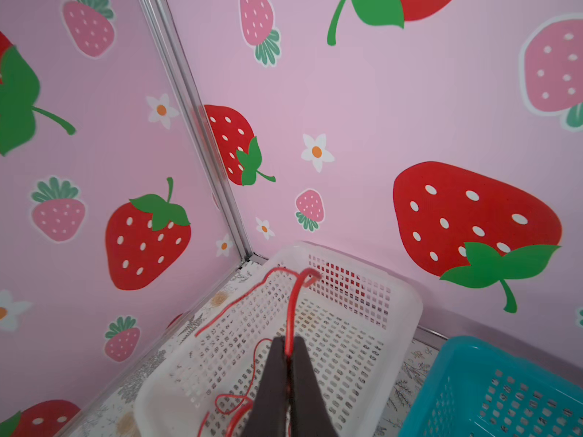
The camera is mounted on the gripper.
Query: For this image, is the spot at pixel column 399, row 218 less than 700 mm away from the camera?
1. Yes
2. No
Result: 1
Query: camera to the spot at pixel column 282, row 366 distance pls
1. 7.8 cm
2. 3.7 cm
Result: 1
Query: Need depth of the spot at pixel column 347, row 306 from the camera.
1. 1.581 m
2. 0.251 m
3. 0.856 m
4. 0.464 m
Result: 4
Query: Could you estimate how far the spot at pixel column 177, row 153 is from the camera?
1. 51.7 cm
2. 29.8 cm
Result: 1
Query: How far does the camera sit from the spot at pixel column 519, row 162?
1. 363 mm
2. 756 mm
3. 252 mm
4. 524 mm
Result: 3
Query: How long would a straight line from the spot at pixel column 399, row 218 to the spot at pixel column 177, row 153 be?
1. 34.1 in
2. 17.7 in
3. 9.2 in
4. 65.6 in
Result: 2
